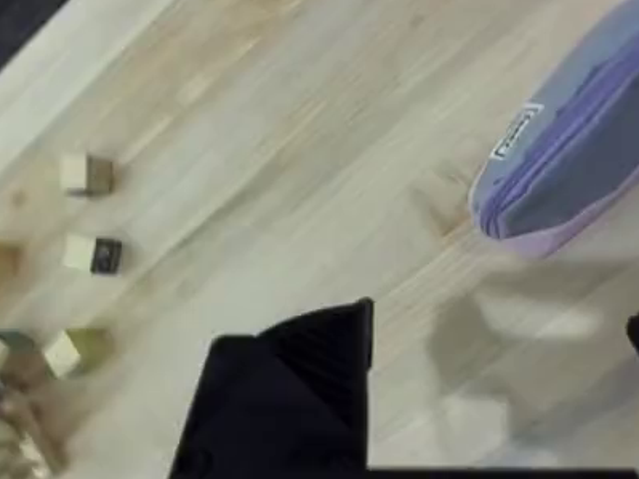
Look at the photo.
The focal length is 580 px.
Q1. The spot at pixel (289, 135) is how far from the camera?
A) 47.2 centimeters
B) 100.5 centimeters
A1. A

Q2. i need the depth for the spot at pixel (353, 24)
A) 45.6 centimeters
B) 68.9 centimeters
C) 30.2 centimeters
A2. A

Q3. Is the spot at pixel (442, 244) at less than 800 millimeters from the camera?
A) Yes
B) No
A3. A

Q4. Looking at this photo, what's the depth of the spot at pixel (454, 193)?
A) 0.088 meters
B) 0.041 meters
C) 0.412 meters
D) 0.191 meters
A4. C

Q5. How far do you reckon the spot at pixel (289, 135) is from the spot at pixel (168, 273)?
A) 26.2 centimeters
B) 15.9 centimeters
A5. B

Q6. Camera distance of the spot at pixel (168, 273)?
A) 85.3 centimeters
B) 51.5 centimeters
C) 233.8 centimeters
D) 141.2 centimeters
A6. B

